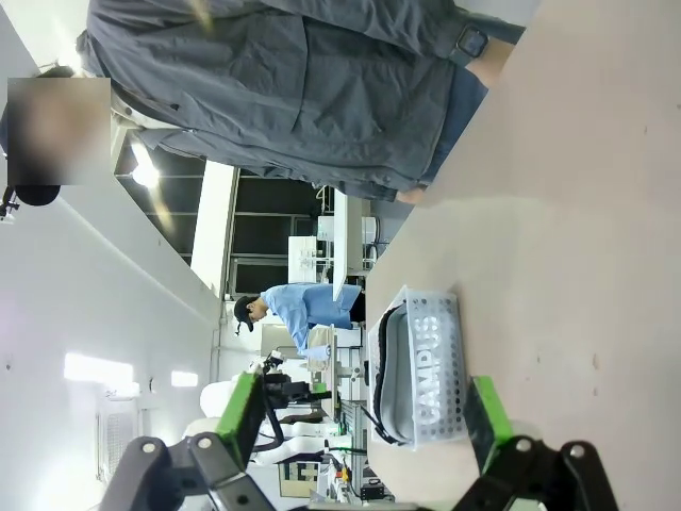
<question>For the point at (33,390) and the point at (221,300), which is farther from the camera?</question>
<answer>The point at (221,300)</answer>
<question>What depth would a depth sensor at the camera report for the point at (303,31) in m? Round it.</question>
<answer>~0.5 m</answer>
<question>What distance separates the point at (302,218) from the camera in m? Round it.</question>
<answer>~6.0 m</answer>
<question>Where along the depth axis is the point at (633,372), counting from the camera in m? Round it.</question>
<answer>~0.2 m</answer>
<question>What's the distance between the point at (33,390) and the point at (317,202) in m? Round it.</question>
<answer>~4.9 m</answer>
<question>In the actual world, the point at (302,218) is how far from the point at (221,300) in m? Round it.</question>
<answer>~1.8 m</answer>
